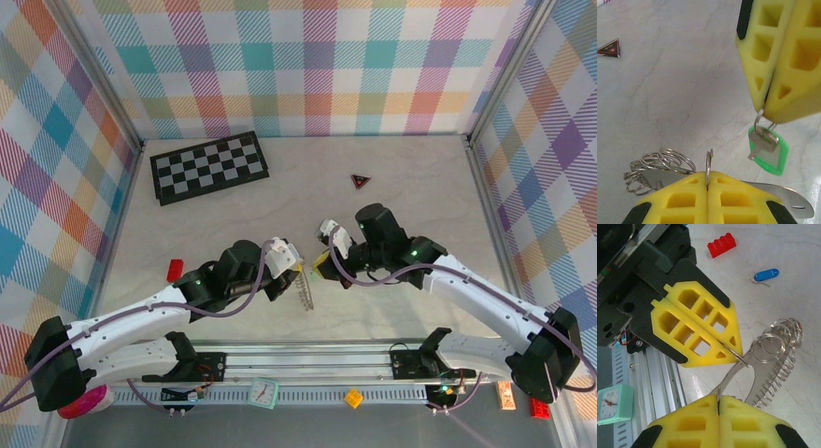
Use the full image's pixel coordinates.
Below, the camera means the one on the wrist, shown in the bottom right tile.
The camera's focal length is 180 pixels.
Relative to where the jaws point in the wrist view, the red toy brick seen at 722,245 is 0.076m up.
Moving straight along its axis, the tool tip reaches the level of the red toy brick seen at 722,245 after 0.412m.
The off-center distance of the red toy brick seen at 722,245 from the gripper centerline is 0.013m to the right.
